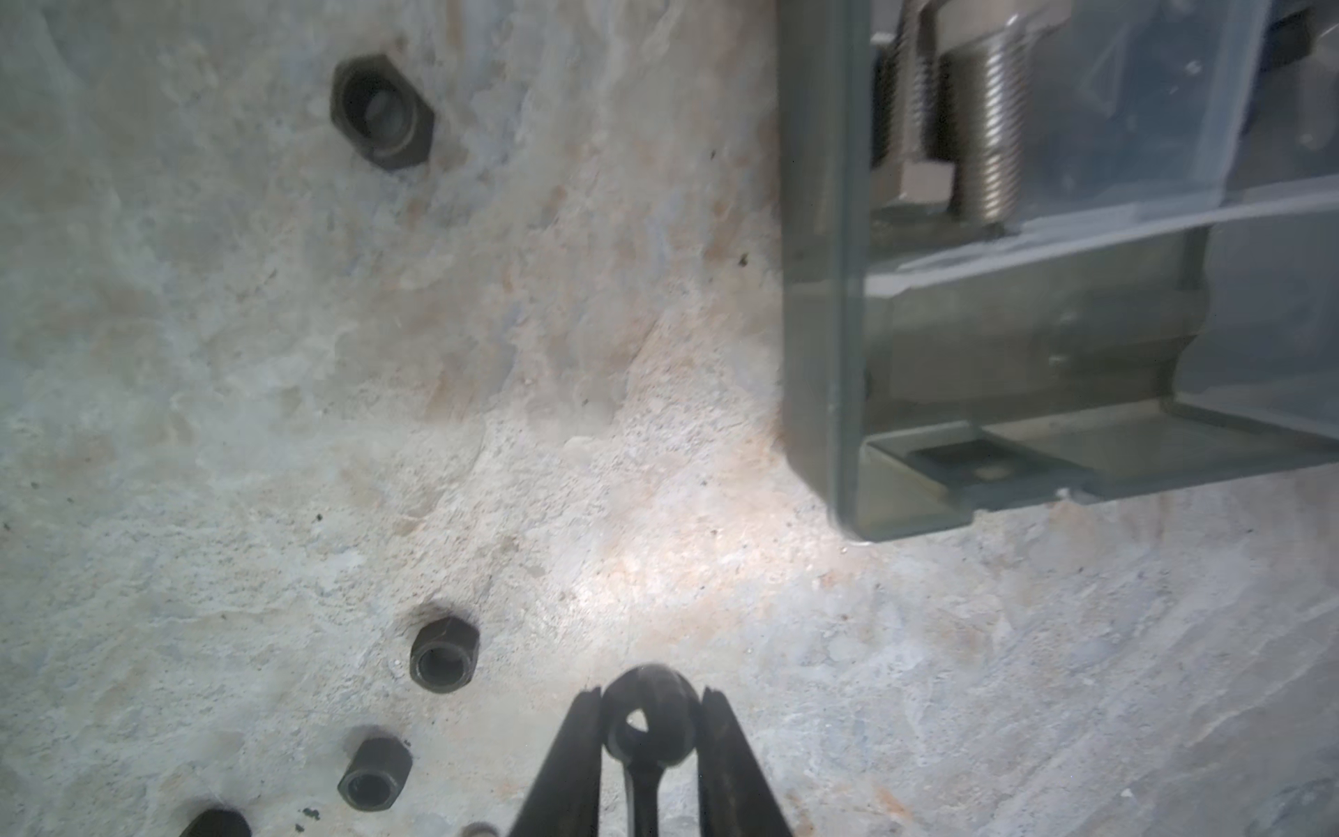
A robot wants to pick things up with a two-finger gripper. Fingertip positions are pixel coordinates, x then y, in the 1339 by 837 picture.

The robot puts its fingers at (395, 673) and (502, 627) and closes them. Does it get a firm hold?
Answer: Yes

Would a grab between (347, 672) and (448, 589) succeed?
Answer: No

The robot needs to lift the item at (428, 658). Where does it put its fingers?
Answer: [[387, 628], [506, 668]]

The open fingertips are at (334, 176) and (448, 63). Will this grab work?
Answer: Yes

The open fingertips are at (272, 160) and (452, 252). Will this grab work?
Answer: No

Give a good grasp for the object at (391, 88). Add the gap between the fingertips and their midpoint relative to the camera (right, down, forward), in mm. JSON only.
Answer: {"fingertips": [[347, 195], [433, 40]], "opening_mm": 44, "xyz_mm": [-68, -80, 124]}

